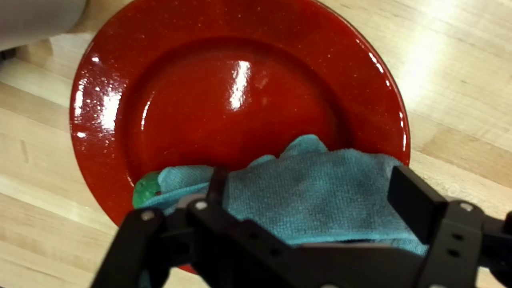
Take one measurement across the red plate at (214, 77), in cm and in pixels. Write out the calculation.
Actual size ~ 22.9 cm
Edge pixels: (70, 124), (380, 59)
Size in pixels = sqrt((380 - 70)**2 + (124 - 59)**2) = 317 px
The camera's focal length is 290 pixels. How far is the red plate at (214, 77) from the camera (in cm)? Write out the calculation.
Distance from the camera = focal length * actual size / size in pixels = 290 * 22.9 / 317 = 20.9 cm
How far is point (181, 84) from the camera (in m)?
0.224
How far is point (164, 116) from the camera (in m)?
0.237
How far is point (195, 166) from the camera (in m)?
0.232
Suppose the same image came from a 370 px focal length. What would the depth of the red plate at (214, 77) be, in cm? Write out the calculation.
Distance from the camera = focal length * actual size / size in pixels = 370 * 22.9 / 317 = 26.7 cm
